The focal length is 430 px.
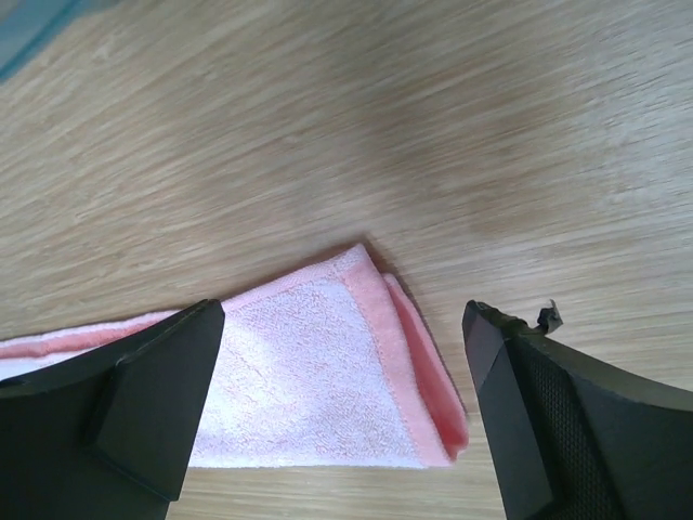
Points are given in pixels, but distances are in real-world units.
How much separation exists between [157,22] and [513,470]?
209 mm

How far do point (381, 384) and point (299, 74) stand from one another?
147 millimetres

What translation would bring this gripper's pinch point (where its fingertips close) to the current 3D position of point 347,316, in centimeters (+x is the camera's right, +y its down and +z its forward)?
(0.2, 1.0, 6.0)

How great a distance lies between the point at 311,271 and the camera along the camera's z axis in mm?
206

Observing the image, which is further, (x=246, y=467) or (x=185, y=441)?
(x=246, y=467)

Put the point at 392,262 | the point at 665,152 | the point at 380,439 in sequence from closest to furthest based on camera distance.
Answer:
the point at 665,152 → the point at 392,262 → the point at 380,439

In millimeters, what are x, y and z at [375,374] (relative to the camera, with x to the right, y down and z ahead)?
(14, 58, 213)

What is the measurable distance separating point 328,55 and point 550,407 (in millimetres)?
140

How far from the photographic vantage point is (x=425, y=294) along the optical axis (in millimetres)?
197

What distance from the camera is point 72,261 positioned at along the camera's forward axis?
0.889ft

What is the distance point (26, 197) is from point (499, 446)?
0.291 meters

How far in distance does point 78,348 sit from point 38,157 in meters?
0.139

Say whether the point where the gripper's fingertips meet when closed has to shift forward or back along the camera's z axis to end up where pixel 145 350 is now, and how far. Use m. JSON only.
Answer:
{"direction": "back", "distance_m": 0.053}

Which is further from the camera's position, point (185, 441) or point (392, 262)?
point (392, 262)

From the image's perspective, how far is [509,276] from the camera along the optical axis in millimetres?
179

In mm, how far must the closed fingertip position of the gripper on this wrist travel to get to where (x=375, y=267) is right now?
52

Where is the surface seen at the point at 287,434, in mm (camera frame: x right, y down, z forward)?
(-39, 112, 269)

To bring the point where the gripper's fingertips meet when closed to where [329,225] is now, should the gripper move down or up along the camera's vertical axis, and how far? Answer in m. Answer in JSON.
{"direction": "up", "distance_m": 0.034}

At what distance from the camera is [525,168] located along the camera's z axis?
0.516 ft

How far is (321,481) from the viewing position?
0.969 ft

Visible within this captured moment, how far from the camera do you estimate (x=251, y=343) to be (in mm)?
246

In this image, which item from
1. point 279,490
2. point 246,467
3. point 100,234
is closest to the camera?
point 100,234

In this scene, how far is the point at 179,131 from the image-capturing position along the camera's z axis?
0.199m

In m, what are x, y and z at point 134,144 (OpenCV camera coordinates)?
(-0.107, -0.058, 0.211)

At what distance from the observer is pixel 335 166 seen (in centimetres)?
18.2

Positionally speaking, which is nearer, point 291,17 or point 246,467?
point 291,17

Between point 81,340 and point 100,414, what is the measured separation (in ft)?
0.866
